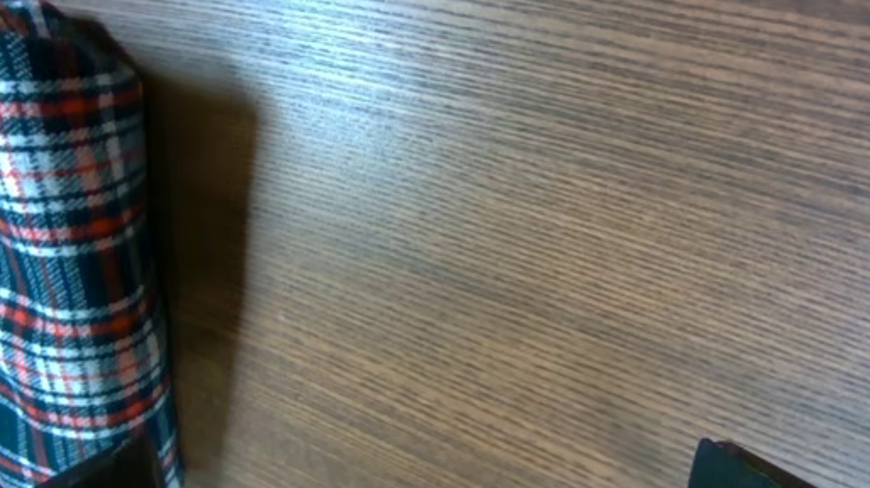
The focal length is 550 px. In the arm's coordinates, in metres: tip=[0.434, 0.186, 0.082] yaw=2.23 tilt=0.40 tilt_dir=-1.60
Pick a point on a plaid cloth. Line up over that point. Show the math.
Plaid cloth: at (34, 373)
Where the gripper would land: (527, 322)
Error right in the image ≈ -0.172 m
Error up in the image ≈ -0.024 m
Image right, in the arm's axes = (cos(yaw), sin(yaw)) = (cos(2.23), sin(2.23)) = (-0.612, 0.790)
Image up, in the arm's axes = (-sin(yaw), cos(yaw)) = (-0.790, -0.612)
Move = error right × image right + error up × image up = -0.172 × (-0.612, 0.790) + (-0.024) × (-0.790, -0.612) = (0.124, -0.121) m
Goal = tip + move = (0.434, 0.186) + (0.124, -0.121) = (0.558, 0.065) m
Distance to move = √(0.124² + (-0.121)²) = 0.173 m
Lined up before the move (within 0.02 m)? 0.173 ≥ 0.02, so no
